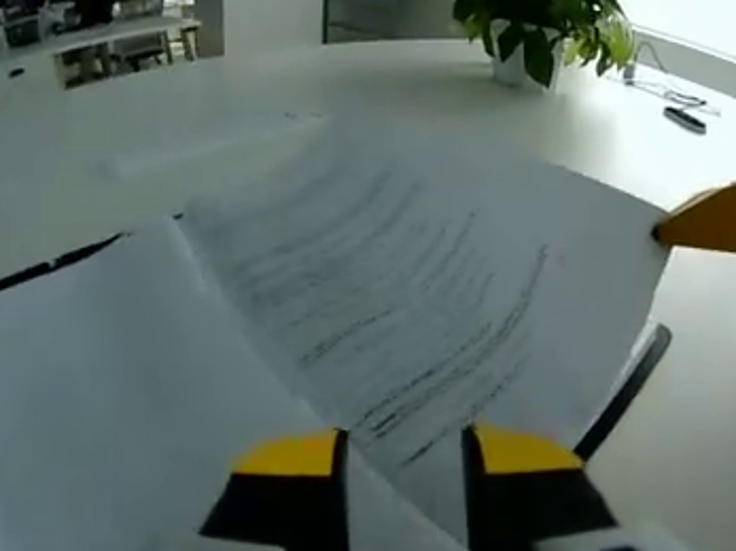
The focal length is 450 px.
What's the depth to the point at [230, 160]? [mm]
435 mm.
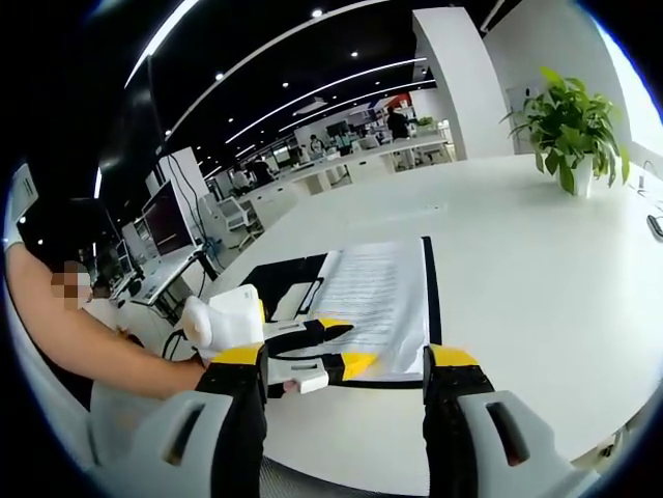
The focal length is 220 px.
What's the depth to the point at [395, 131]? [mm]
3952 mm.
